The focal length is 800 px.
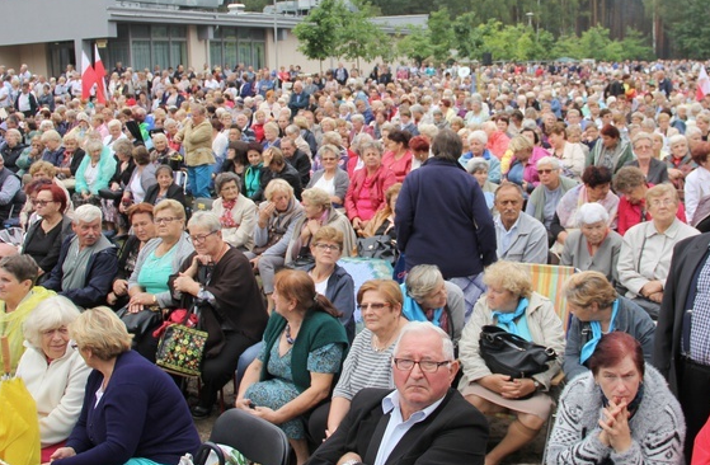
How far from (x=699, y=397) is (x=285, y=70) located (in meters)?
27.4

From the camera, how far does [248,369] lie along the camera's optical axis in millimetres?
4618

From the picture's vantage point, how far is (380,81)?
24.3m

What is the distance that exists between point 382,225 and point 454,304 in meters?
2.53

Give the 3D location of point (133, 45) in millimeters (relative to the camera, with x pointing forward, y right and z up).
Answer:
(28947, -7882, 6698)

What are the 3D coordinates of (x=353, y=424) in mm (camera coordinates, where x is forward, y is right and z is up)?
(3215, -4, -765)

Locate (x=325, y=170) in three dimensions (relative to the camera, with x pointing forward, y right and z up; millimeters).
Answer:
(7866, -284, 603)

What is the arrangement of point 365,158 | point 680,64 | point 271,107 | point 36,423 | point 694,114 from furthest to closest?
point 680,64, point 271,107, point 694,114, point 365,158, point 36,423

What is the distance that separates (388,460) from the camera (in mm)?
3021

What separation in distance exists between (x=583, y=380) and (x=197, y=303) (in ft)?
8.84

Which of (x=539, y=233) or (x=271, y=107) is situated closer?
(x=539, y=233)

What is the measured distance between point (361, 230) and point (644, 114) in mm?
6608

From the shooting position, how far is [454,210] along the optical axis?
16.9 feet

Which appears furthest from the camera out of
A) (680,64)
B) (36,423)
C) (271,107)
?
(680,64)

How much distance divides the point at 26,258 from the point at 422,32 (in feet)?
101

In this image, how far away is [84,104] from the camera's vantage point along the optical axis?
648 inches

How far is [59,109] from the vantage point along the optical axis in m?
14.6

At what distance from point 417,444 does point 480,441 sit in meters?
0.23

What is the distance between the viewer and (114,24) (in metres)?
27.9

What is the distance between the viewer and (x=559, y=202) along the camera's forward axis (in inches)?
247

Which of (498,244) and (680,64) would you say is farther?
(680,64)

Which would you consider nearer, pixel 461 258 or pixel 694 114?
pixel 461 258

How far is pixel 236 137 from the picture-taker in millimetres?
10292
